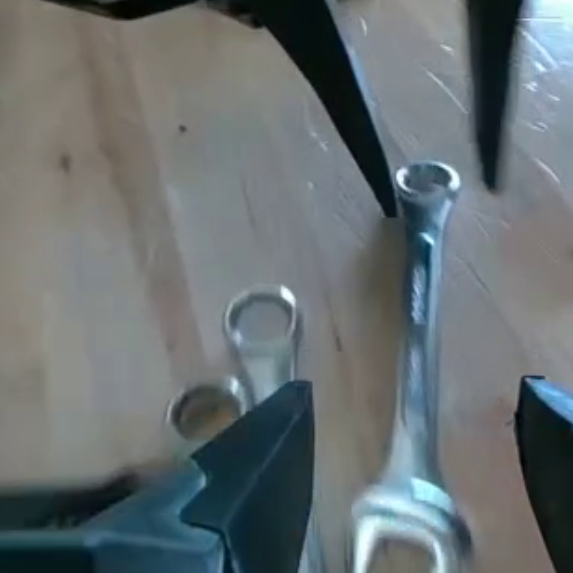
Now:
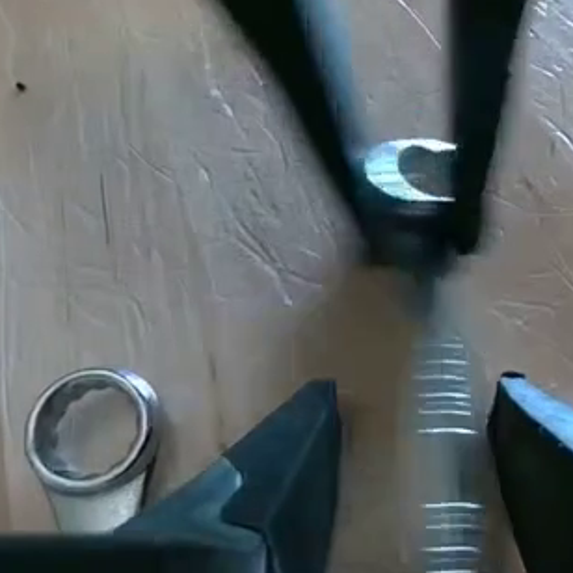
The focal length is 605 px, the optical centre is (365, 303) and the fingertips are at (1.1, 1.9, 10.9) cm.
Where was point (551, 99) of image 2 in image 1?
[538, 144]
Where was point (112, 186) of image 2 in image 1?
[251, 189]
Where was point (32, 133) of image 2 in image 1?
[194, 156]
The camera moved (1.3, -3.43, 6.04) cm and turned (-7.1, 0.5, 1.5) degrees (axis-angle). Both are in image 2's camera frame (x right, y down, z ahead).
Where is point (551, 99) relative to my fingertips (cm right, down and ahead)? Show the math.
Same point in image 1: (538, 144)
Lens distortion: small
With the camera's turn undone = (538, 144) rotated by (7.1, -0.5, -1.5) degrees = (534, 57)
Parallax in y = 57 - 99 = -42 px
Pixels from centre = 57 - 303 = -246 px
Depth = (focal length * move down - pixels from centre * move ahead) / parallax = (605 * (-3.43) - (-246) * 6.04) / (-42) = (-2075.15 - (-1485.84)) / (-42) = -589.31 / (-42) = 14.0 cm
Right of the camera = (x - centre x) * depth / focal length = (551 - 365) * 14.0 / 605 = 4.3 cm
Down from the camera = (y - centre y) * depth / focal length = (99 - 303) * 14.0 / 605 = -4.7 cm
Offset = (right, down, depth) - fingertips = (4.3, -4.7, 14.0) - (1.1, 1.9, 10.9) = (3.2, -6.6, 3.1) cm
Would the fingertips close on that exact spot? no
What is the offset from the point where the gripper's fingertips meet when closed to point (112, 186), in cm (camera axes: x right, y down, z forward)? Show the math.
Same point in image 1: (251, 189)
Lens distortion: small
With the camera's turn undone = (251, 189) rotated by (7.1, -0.5, -1.5) degrees = (238, 112)
Parallax in x = 238 - 112 = 126 px
Pixels from centre = 238 - 365 = -127 px
Depth = (focal length * move right - pixels from centre * move ahead) / parallax = (605 * 1.3 - (-127) * 6.04) / 126 = (786.5 - (-767.08)) / 126 = 1553.58 / 126 = 12.3 cm
Right of the camera = (x - centre x) * depth / focal length = (112 - 365) * 12.3 / 605 = -5.1 cm
Down from the camera = (y - centre y) * depth / focal length = (186 - 303) * 12.3 / 605 = -2.4 cm
Offset = (right, down, depth) - fingertips = (-5.1, -2.4, 12.3) - (1.1, 1.9, 10.9) = (-6.2, -4.3, 1.4) cm
Would the fingertips close on that exact spot? no
